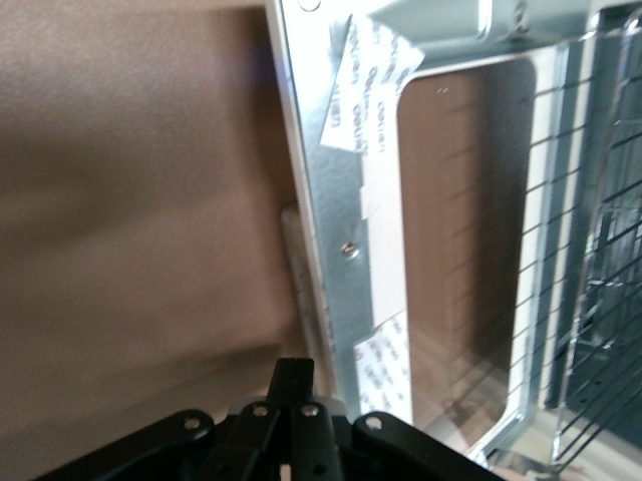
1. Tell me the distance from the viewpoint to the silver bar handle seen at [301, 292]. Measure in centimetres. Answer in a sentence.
Seen from the camera, the silver bar handle seen at [301, 292] lies at a depth of 16.4 cm.
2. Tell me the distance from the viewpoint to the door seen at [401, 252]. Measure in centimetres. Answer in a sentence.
Seen from the camera, the door seen at [401, 252] lies at a depth of 15.0 cm.
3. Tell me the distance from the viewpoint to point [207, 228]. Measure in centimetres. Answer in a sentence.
Seen from the camera, point [207, 228] lies at a depth of 14.2 cm.
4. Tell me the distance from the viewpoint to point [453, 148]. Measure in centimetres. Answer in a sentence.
Seen from the camera, point [453, 148] lies at a depth of 20.7 cm.
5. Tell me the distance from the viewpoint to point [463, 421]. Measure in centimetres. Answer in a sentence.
Seen from the camera, point [463, 421] lies at a depth of 27.2 cm.
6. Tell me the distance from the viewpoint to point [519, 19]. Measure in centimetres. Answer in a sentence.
Seen from the camera, point [519, 19] lies at a depth of 14.8 cm.
